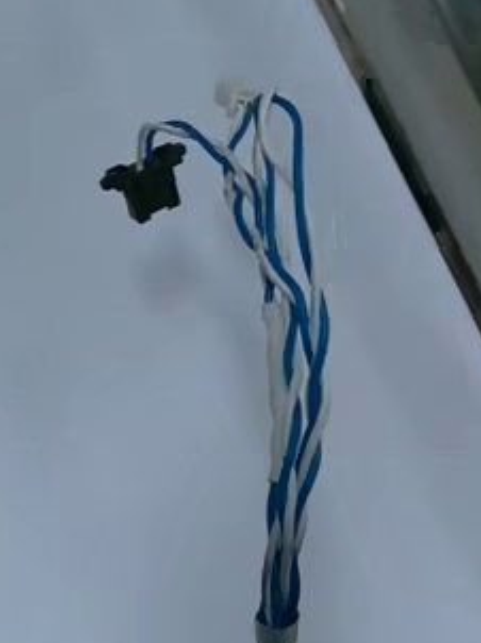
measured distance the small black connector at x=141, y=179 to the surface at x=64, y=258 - 2.3 centimetres
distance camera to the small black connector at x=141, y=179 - 17.2 centimetres
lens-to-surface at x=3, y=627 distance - 18.2 centimetres
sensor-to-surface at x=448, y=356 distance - 17.9 centimetres
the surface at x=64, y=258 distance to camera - 17.6 centimetres
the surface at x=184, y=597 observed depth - 18.2 centimetres
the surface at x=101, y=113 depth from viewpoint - 17.3 centimetres
